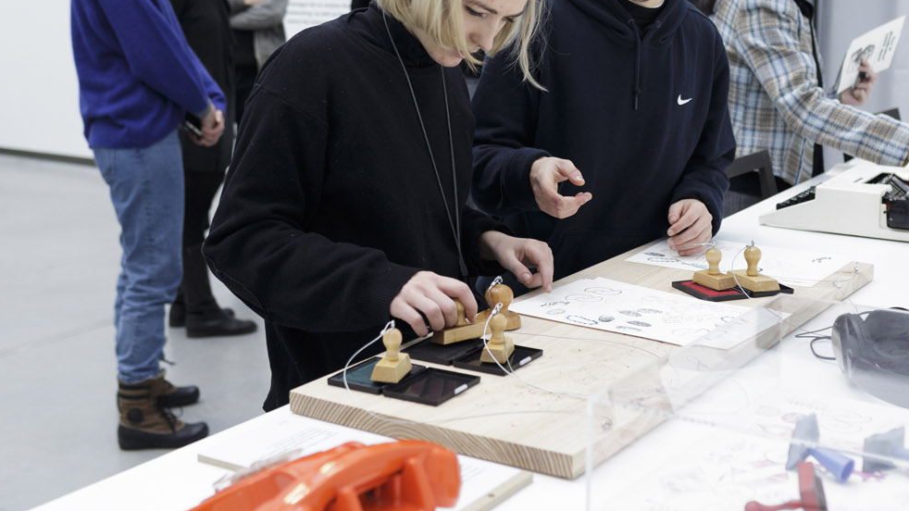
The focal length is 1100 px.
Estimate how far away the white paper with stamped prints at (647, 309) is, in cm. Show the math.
Opposite edges: (539, 293), (754, 334)
True span: about 32.5 cm
Apparent span = sqrt((754 - 539)^2 + (334 - 293)^2) = 219 px
Depth = focal length * true span / apparent span = 1100 * 32.5 / 219 = 163.2 cm
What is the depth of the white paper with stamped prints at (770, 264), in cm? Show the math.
Opposite edges: (626, 258), (847, 263)
True span: about 39.1 cm
Apparent span = sqrt((847 - 626)^2 + (263 - 258)^2) = 221 px
Depth = focal length * true span / apparent span = 1100 * 39.1 / 221 = 194.6 cm
